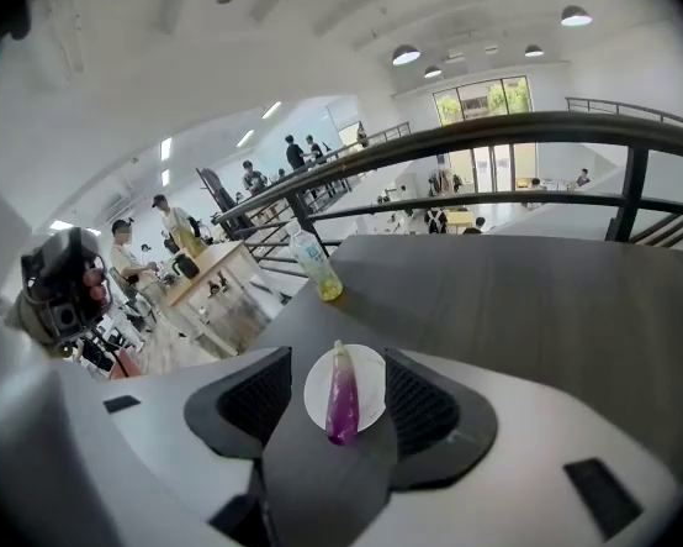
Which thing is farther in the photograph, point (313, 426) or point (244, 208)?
point (244, 208)

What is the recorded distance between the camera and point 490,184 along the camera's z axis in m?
5.717

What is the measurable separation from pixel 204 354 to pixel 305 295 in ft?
7.529

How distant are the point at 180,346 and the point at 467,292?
3444 millimetres

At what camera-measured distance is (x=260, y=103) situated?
6.513 ft

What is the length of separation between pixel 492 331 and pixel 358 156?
2.122 ft

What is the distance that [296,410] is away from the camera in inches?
11.94

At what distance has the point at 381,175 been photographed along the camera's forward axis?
14.390 ft

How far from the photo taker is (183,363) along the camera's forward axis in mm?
1904

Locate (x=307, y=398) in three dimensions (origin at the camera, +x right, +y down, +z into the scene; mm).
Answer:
(-60, 225, 302)

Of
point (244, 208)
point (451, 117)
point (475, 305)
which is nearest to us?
point (475, 305)

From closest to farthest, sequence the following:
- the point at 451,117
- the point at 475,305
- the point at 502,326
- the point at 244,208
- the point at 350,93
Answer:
the point at 502,326 → the point at 475,305 → the point at 244,208 → the point at 350,93 → the point at 451,117

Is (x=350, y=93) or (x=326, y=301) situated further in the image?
(x=350, y=93)

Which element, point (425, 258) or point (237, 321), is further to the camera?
point (237, 321)

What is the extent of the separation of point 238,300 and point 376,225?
3.337m

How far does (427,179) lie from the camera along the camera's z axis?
6411mm

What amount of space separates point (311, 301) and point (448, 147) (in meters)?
0.583

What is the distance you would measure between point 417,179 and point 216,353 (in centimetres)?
783.4

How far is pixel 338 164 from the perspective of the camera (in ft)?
2.153

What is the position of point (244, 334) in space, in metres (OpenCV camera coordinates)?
(-1.126, 0.715, 1.999)

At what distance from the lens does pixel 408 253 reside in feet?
1.664

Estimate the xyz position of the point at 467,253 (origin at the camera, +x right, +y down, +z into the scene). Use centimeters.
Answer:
(31.5, -4.7, 41.4)

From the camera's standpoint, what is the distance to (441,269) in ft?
1.364
